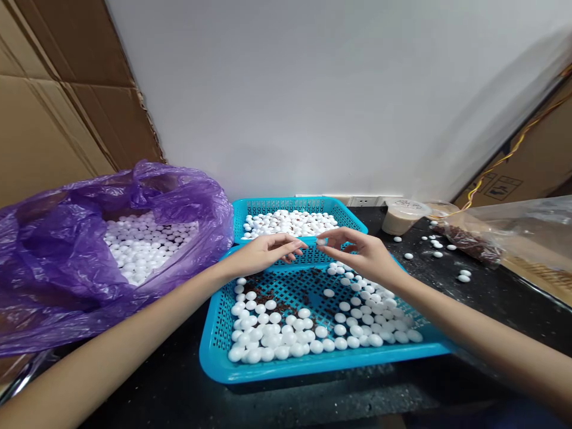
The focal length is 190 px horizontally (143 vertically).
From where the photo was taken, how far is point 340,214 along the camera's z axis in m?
0.48

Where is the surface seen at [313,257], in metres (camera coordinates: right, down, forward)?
(0.053, 0.108, 0.364)

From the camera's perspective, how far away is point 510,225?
51.1 centimetres

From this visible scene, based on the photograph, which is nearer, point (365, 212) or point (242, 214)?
point (242, 214)

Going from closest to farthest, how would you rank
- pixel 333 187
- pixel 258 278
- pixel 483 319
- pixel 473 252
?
pixel 483 319 → pixel 258 278 → pixel 473 252 → pixel 333 187

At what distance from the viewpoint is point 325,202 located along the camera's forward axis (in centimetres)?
53.3

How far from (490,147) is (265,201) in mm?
628

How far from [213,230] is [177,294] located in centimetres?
10.4

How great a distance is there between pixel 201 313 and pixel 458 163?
29.33 inches

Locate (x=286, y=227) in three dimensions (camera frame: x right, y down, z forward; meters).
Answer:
(0.000, 0.039, 0.429)

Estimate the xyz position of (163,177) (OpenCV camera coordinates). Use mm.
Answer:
(-281, -113, 437)

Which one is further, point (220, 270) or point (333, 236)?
point (333, 236)

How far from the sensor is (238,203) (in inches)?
18.99

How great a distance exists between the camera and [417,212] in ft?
1.37

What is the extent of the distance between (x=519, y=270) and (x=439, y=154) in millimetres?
390

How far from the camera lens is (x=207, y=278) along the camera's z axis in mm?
222

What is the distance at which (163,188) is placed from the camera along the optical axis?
0.43m

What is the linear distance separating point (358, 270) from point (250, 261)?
0.14 m

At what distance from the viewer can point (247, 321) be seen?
248 mm

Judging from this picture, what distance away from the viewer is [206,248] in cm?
26.3

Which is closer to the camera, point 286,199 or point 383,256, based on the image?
point 383,256

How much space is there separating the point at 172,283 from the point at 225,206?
0.506 ft

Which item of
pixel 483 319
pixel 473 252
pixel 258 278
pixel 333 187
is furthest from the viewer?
pixel 333 187
